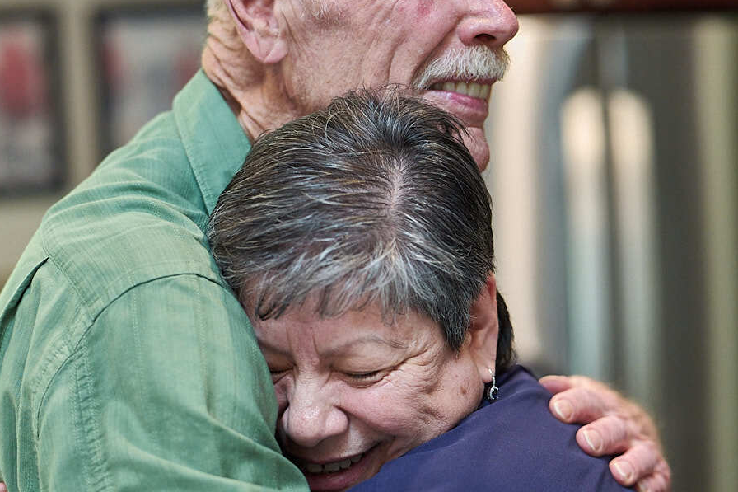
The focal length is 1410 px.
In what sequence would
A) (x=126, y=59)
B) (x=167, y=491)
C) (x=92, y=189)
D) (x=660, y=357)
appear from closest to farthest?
(x=167, y=491)
(x=92, y=189)
(x=660, y=357)
(x=126, y=59)

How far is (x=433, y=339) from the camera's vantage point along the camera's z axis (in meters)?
0.87

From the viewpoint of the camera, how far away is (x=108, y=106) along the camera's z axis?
3.31 metres

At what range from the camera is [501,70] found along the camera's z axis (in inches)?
43.4

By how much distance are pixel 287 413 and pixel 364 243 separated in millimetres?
122

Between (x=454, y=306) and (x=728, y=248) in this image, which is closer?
(x=454, y=306)

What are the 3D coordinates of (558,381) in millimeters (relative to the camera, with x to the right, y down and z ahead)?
(148, 107, 1101)

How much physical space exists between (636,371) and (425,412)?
1.59 m

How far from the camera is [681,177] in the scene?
242 centimetres

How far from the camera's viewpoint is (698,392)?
95.4 inches

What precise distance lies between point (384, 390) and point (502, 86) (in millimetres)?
1573

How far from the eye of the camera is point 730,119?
243 cm

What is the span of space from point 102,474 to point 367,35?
1.37ft

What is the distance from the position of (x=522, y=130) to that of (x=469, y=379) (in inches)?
60.2

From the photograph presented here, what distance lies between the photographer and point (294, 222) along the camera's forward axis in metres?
0.85

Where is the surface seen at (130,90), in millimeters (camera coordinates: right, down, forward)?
(-551, -359, 3304)

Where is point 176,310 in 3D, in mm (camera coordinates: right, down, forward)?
(-111, 37, 813)

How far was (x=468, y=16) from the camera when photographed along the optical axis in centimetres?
107

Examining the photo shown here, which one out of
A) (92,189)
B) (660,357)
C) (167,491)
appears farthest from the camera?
(660,357)

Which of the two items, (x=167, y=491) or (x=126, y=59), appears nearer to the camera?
(x=167, y=491)

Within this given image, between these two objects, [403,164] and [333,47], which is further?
[333,47]

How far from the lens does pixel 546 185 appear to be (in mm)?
2402

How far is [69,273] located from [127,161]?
0.18m
